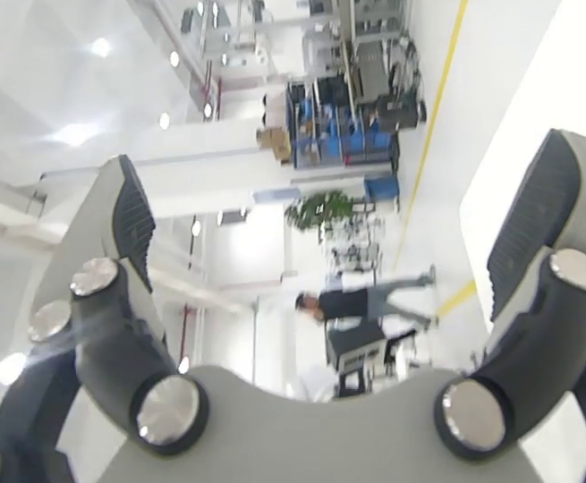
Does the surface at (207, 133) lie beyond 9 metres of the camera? no
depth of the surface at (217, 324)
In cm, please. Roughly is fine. 804 centimetres
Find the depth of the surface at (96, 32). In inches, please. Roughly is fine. 220 inches
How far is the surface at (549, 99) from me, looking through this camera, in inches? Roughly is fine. 15 inches
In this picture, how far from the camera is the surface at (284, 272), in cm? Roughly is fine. 788 centimetres
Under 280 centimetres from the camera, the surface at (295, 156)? no
